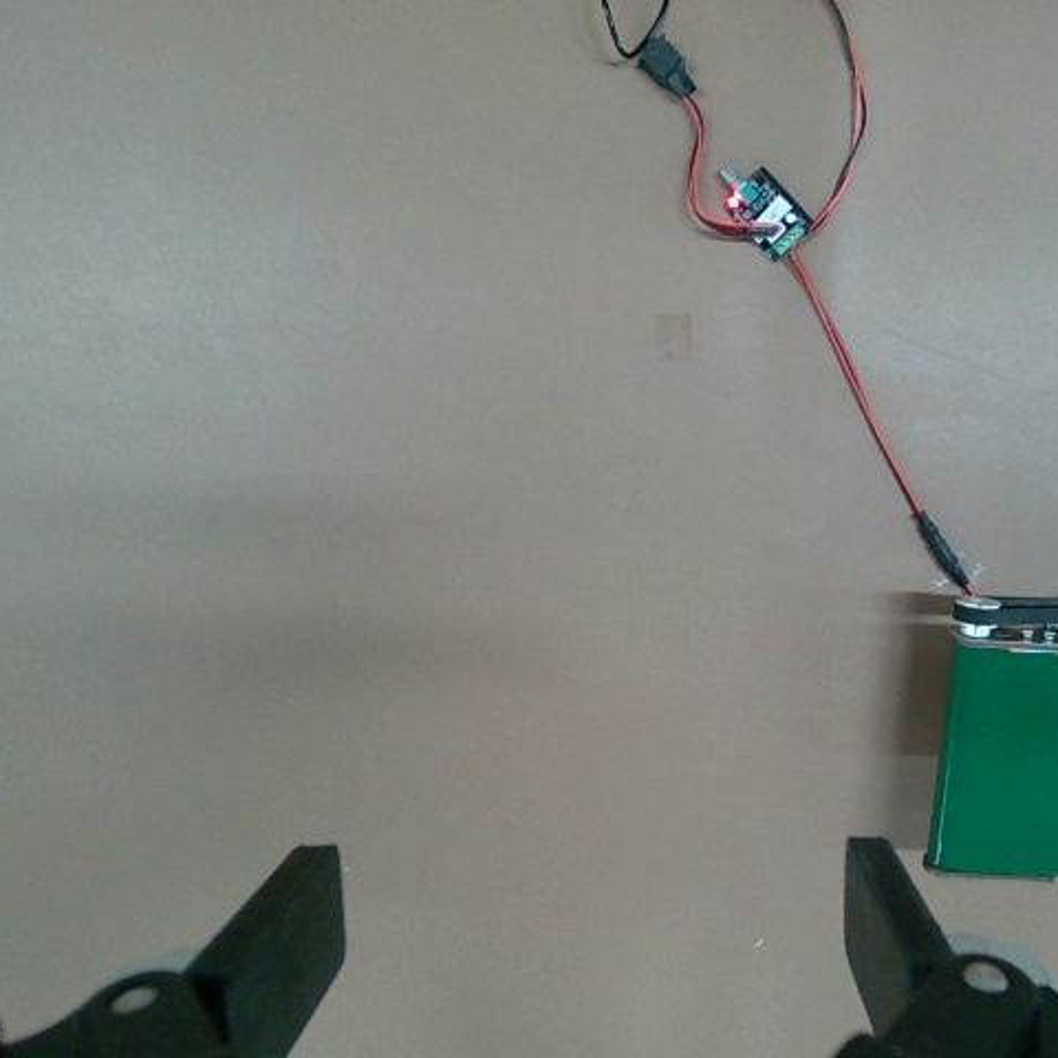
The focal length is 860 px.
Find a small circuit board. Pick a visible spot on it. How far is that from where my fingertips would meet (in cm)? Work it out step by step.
Where the fingertips would meet: pixel (599, 861), depth ≈ 16.4 cm
Small circuit board: pixel (761, 199), depth ≈ 53.3 cm
Forward = object depth - fingertip depth = 53.3 - 16.4 = 36.9 cm
Right of the fingertips ≈ 7.8 cm
Down from the fingertips ≈ -27.4 cm
Distance = sqrt(forward^2 + right^2 + down^2) = sqrt(36.9^2 + 7.8^2 + (-27.4)^2) = 46.6 cm
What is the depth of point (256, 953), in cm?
11.6
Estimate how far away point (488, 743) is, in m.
0.595
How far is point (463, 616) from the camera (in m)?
0.580
